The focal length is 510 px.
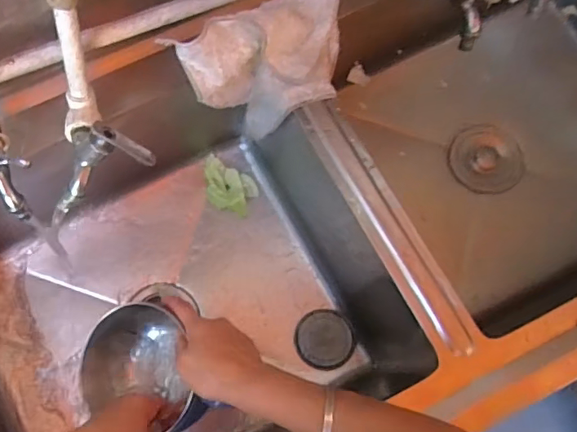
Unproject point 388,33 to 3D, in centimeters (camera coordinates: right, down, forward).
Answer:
(12.9, -24.7, 75.1)

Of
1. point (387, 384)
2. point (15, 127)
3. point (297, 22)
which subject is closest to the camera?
point (15, 127)

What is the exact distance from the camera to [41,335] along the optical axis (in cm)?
68.8

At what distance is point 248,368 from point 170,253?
0.34 metres

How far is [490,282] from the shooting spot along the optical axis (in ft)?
2.59

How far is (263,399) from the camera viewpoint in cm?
43.1

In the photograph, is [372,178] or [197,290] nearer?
[372,178]

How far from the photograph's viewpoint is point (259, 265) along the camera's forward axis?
77.1cm

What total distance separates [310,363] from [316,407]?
0.31 metres

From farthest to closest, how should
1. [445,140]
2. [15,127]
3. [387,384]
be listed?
[445,140], [387,384], [15,127]

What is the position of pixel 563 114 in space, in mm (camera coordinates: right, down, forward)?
(443, -162, 940)

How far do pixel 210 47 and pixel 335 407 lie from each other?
366mm

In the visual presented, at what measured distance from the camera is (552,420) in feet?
4.14

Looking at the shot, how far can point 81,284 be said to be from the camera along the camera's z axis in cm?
72.0

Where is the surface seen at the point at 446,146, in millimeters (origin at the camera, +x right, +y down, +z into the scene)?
(235, -103, 847)

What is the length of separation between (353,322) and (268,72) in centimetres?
37.8

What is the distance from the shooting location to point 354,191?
0.59 m

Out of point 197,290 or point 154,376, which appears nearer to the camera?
point 154,376

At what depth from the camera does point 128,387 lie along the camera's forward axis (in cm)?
56.2

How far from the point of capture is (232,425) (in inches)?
27.00

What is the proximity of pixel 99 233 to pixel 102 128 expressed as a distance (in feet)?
1.00

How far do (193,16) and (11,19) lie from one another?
0.20 meters

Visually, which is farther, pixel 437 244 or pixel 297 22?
pixel 437 244
